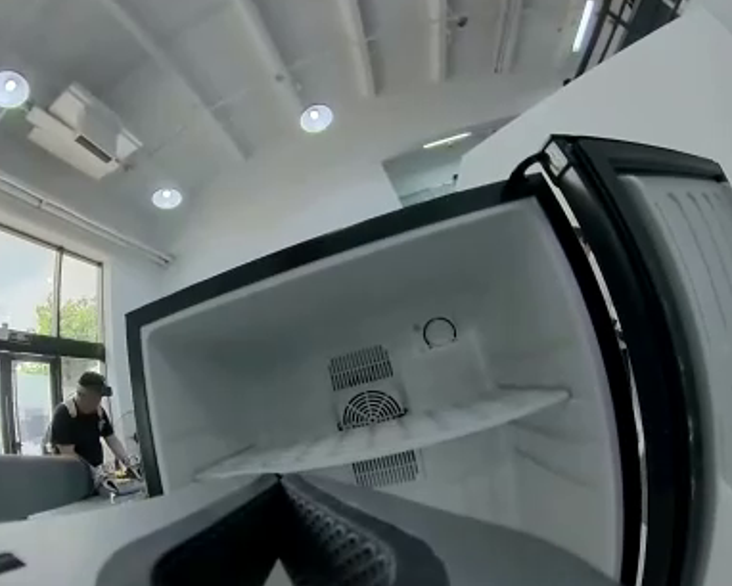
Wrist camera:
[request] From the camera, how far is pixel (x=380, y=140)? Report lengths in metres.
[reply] Pixel (x=380, y=140) sits about 4.90 metres away.
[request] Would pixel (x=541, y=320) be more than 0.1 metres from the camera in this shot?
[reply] Yes
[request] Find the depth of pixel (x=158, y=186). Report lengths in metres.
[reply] The depth is 4.37 metres.
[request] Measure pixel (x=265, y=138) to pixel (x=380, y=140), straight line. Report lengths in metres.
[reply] The distance is about 2.02 metres.
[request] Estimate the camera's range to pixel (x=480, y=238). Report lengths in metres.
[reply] Close to 0.25 metres.
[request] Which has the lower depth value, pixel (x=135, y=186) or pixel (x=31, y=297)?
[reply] That would be pixel (x=31, y=297).
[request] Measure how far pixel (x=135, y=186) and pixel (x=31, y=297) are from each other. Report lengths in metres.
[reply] Just about 2.71 metres.
